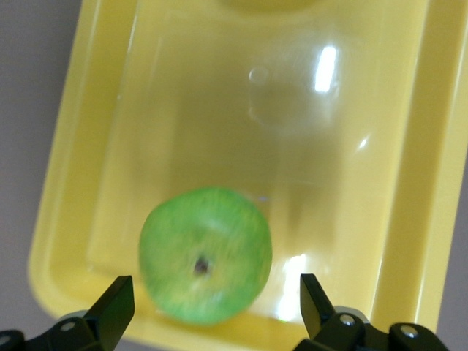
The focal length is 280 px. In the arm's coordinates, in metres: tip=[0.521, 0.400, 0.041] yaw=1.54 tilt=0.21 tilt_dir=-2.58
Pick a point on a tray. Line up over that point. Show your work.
Tray: pixel (413, 183)
Spot straight below the gripper: (217, 279)
Offset right in the image ≈ 0.124 m
Offset up in the image ≈ 0.054 m
Image right, in the arm's axes = (cos(yaw), sin(yaw)) = (cos(1.54), sin(1.54)) = (0.031, 1.000)
Image up, in the arm's axes = (-sin(yaw), cos(yaw)) = (-1.000, 0.031)
Move = offset right × image right + offset up × image up = 0.124 × (0.031, 1.000) + 0.054 × (-1.000, 0.031) = (-0.050, 0.126) m
New position = tip + move = (0.521, 0.400) + (-0.050, 0.126) = (0.471, 0.526) m
Distance to move = √((-0.050)² + 0.126²) = 0.136 m
Already lined up (within 0.02 m)? 0.136 ≥ 0.02, so no
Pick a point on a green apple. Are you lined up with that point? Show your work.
Green apple: pixel (206, 254)
Spot straight below the gripper: (217, 279)
Offset right in the image ≈ -0.001 m
Offset up in the image ≈ 0.020 m
Image right, in the arm's axes = (cos(yaw), sin(yaw)) = (cos(1.54), sin(1.54)) = (0.031, 1.000)
Image up, in the arm's axes = (-sin(yaw), cos(yaw)) = (-1.000, 0.031)
Move = offset right × image right + offset up × image up = -0.001 × (0.031, 1.000) + 0.020 × (-1.000, 0.031) = (-0.020, 0.000) m
New position = tip + move = (0.521, 0.400) + (-0.020, 0.000) = (0.501, 0.400) m
Distance to move = √((-0.020)² + 0.000²) = 0.02000 m
Lined up (within 0.02 m)? 0.02000 ≥ 0.02, so no
